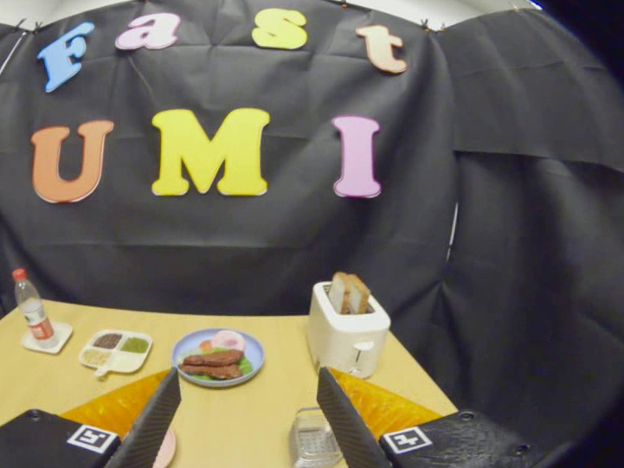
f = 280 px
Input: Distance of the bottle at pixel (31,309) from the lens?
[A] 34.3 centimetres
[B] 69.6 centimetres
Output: [A] 34.3 centimetres
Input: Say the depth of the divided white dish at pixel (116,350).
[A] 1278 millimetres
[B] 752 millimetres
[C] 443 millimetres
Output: [C] 443 millimetres
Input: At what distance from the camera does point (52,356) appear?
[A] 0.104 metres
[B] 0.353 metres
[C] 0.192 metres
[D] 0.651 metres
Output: [B] 0.353 metres
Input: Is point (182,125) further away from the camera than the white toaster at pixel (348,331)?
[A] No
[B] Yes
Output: [B] Yes
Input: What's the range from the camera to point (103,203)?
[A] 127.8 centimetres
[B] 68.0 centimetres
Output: [B] 68.0 centimetres
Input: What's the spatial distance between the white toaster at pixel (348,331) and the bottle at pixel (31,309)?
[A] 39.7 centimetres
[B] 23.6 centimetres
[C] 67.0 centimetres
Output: [C] 67.0 centimetres
